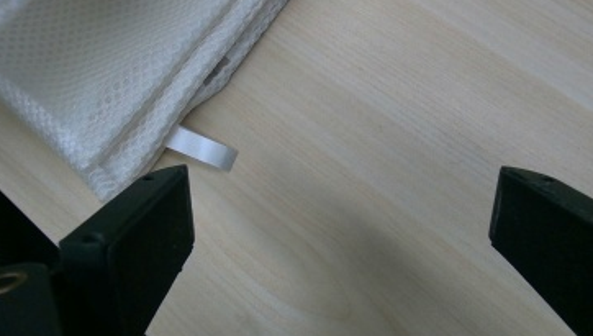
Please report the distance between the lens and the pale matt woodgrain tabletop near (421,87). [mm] 155 mm
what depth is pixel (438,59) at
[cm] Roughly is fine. 16 cm
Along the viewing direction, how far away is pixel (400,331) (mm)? 142 mm
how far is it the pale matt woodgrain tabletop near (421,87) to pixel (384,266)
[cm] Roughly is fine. 8 cm
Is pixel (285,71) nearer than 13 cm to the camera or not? no
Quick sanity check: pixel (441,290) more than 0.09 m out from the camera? yes
